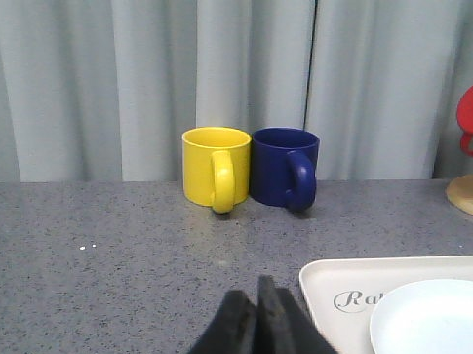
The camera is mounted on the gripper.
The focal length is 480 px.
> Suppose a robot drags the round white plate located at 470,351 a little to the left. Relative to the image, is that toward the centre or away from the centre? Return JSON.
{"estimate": "toward the centre"}
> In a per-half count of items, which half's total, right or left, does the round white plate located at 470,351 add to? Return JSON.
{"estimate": "right"}
